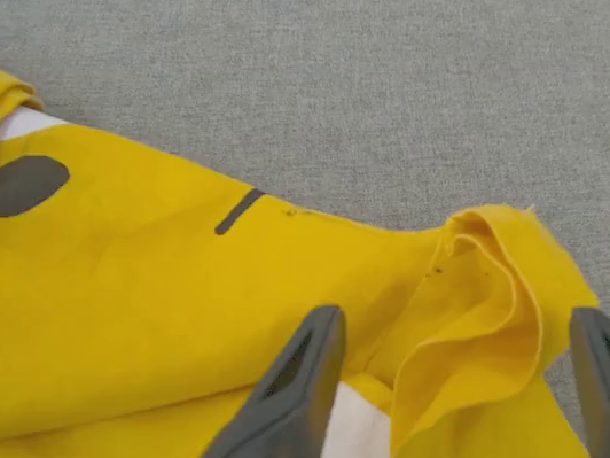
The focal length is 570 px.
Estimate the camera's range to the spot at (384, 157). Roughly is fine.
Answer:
Looks like 204 mm.
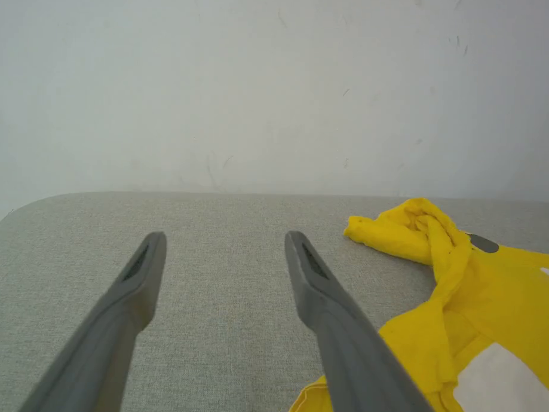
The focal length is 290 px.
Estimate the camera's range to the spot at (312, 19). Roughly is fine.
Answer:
Looks like 437 mm.
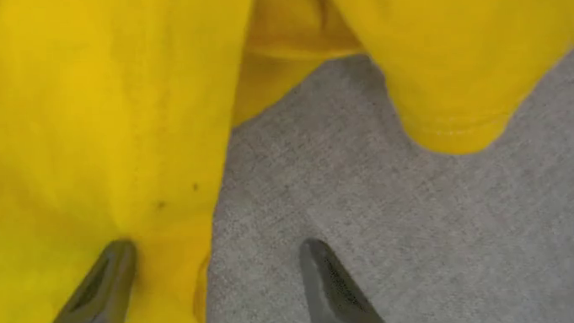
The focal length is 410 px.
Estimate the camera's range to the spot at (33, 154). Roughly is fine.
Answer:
Looks like 84 mm.
